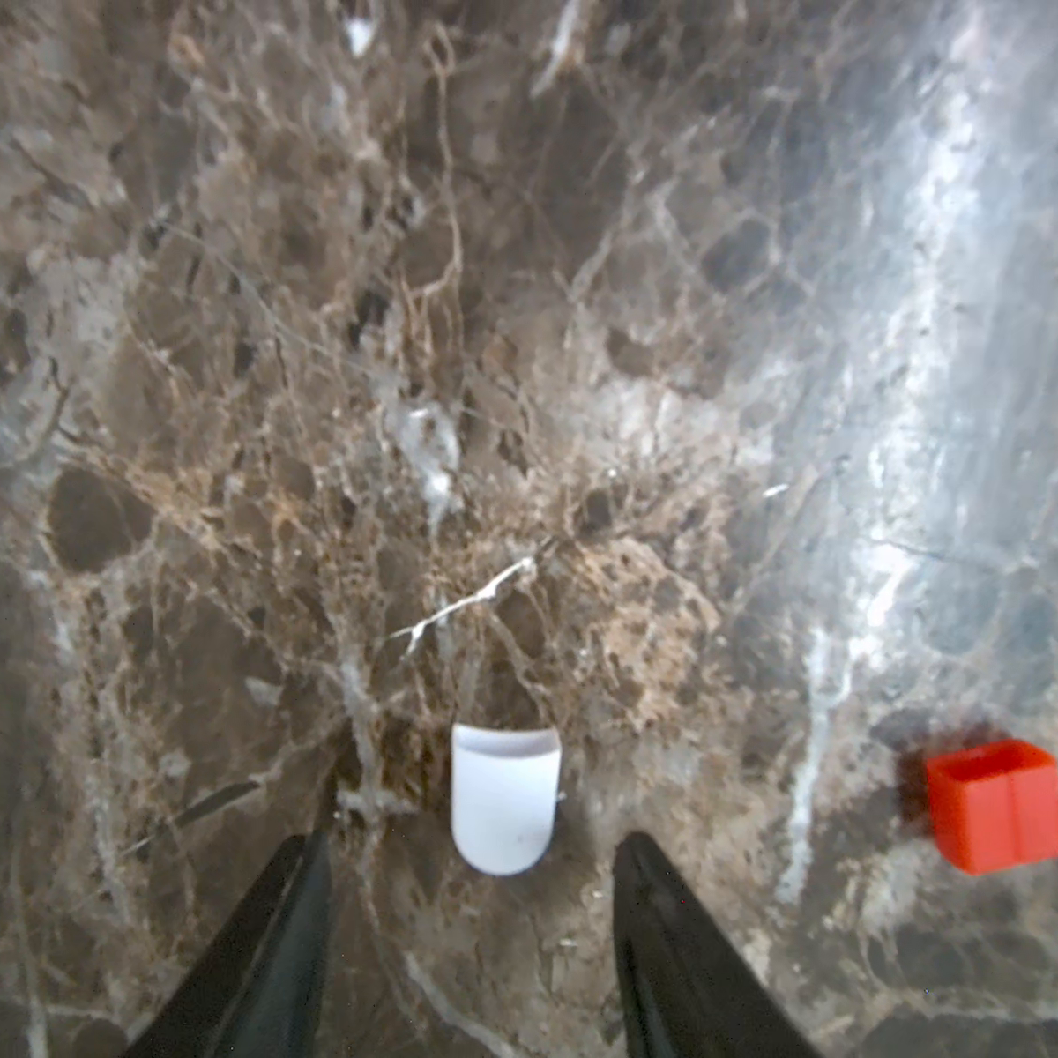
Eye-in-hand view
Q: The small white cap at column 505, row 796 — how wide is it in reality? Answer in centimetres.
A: 1.7 centimetres
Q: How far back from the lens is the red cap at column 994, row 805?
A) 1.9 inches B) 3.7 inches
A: B
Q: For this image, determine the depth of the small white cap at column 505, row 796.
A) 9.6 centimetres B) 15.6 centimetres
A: A
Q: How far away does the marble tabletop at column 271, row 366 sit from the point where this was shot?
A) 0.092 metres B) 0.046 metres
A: A
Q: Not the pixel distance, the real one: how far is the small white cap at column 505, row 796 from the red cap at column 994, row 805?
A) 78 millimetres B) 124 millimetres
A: A
